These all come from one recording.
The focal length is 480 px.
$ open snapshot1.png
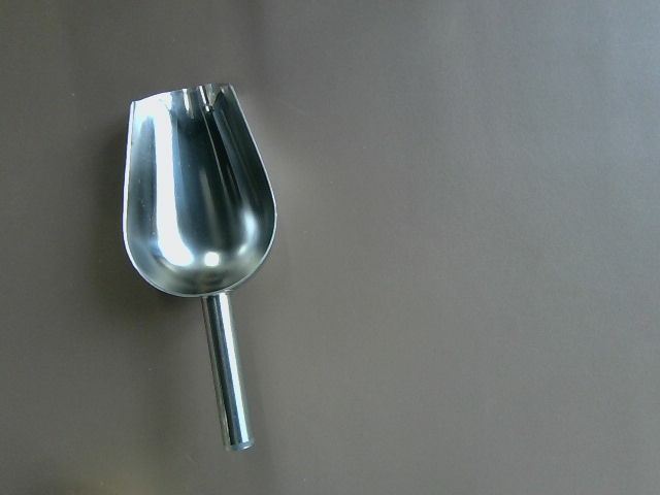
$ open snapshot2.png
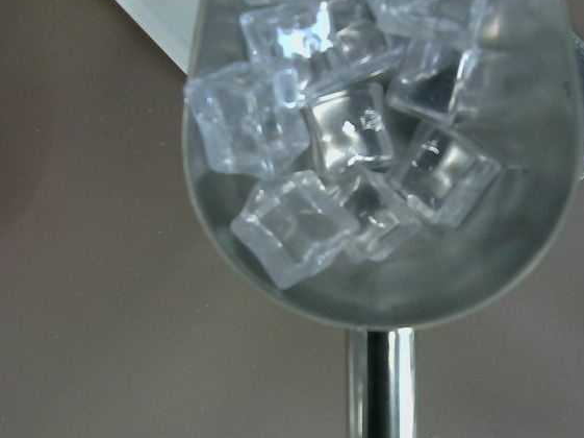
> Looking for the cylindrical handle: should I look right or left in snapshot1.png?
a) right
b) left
b) left
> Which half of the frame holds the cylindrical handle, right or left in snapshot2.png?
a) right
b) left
a) right
